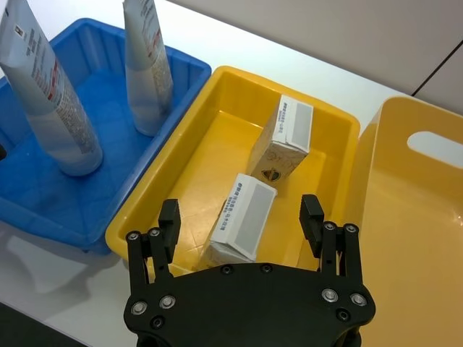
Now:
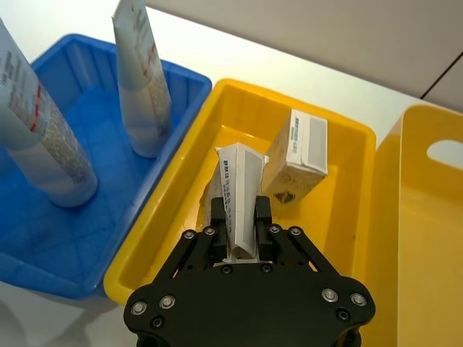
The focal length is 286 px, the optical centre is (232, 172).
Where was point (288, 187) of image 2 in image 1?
[274, 165]
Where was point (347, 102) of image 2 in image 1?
[340, 95]
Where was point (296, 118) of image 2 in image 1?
[285, 103]
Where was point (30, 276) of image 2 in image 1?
[42, 226]
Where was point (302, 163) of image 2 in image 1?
[286, 141]
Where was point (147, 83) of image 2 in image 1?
[152, 65]
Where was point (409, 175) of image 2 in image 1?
[391, 164]
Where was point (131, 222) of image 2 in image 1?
[131, 186]
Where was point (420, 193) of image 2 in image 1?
[402, 182]
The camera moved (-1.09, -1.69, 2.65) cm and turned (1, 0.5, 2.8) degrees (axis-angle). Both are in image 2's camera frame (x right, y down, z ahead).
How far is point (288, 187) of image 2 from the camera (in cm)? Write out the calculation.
In image 1: (274, 165)
Lens distortion: small
Without the rotation = (274, 165) rotated by (-1, -0.5, -2.8) degrees = (271, 168)
Shift in y = 168 - 187 = -19 px
Pixels from centre = 168 - 172 = -4 px
Depth = (focal length * move down - pixels from centre * move ahead) / shift = (286 * (-1.69) - (-4) * 2.65) / (-19) = (-483.34 - (-10.6)) / (-19) = -472.74 / (-19) = 24.9 cm
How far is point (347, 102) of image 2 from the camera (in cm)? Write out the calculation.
In image 1: (340, 95)
Lens distortion: small
Without the rotation = (340, 95) rotated by (-1, -0.5, -2.8) degrees = (333, 95)
Shift in x = 333 - 347 = -14 px
Pixels from centre = 333 - 232 = 101 px
Depth = (focal length * move right - pixels from centre * move ahead) / shift = (286 * (-1.09) - 101 * 2.65) / (-14) = (-311.74 - 267.65) / (-14) = -579.39 / (-14) = 41.4 cm
